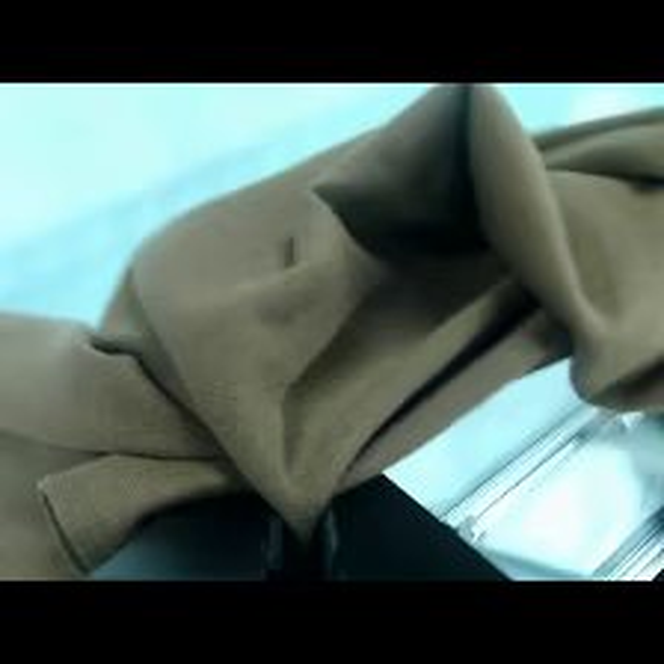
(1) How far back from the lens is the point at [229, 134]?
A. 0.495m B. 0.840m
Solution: A
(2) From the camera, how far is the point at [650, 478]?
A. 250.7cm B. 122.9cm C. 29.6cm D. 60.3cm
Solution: D
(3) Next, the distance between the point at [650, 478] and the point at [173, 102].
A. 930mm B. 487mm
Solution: B
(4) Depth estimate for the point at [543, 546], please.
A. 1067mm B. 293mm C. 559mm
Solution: C
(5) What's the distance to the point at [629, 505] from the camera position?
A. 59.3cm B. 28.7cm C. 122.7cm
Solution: A
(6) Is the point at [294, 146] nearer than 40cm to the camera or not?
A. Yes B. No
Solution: B
